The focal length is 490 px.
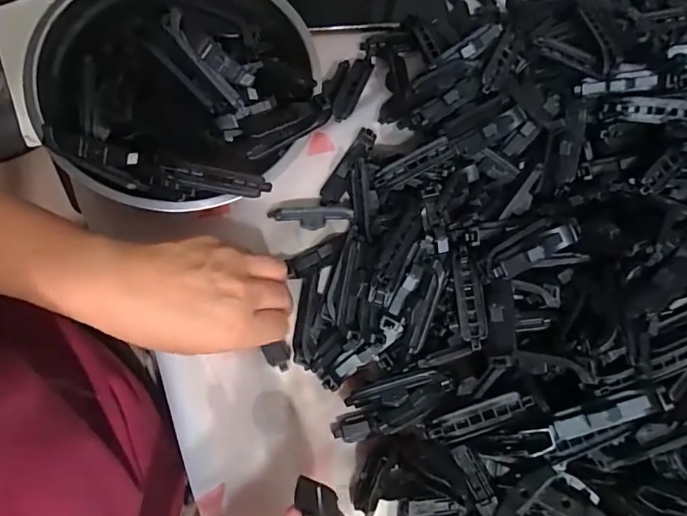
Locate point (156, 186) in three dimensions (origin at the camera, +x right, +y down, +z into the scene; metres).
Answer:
(-0.130, -0.050, 0.341)

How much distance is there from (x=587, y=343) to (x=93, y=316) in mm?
303

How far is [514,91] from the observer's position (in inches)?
15.91

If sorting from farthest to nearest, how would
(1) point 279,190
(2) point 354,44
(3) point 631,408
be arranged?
(2) point 354,44 → (1) point 279,190 → (3) point 631,408

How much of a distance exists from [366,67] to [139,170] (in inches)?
8.75

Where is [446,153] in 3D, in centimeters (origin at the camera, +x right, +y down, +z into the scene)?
(8.0, -8.2, 38.2)

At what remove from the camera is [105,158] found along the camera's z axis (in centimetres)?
33.2

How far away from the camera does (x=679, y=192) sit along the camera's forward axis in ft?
1.249

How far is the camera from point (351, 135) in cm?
42.8

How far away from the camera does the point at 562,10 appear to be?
0.446 m

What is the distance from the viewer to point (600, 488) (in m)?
0.331

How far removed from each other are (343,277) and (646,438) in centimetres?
22.3

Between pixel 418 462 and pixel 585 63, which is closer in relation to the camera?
pixel 418 462

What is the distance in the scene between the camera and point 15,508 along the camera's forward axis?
0.217 meters

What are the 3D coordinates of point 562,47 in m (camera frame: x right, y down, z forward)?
(0.181, -0.173, 0.406)

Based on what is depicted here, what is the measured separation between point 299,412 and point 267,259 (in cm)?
11.9

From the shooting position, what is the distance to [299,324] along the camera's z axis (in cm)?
36.9

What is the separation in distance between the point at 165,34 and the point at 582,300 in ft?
1.084

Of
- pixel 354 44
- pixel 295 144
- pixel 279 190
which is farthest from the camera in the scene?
pixel 354 44

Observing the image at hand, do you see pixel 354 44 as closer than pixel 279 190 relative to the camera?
No

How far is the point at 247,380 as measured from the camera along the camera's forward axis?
1.179ft

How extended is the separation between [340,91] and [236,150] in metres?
0.126
